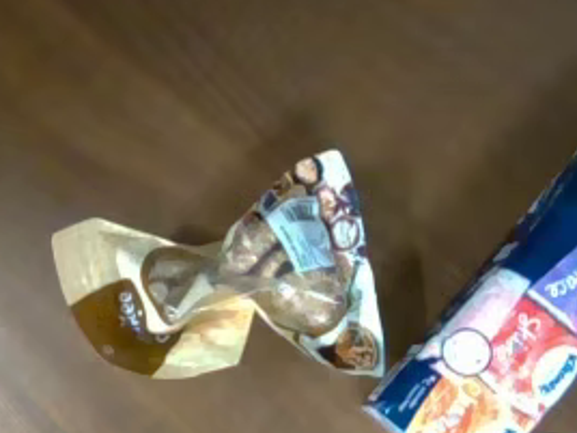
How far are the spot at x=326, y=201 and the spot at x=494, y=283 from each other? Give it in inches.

4.3 inches

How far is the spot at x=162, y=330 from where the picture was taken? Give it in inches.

16.7 inches

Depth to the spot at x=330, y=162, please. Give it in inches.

17.9 inches

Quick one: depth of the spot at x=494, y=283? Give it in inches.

17.0 inches

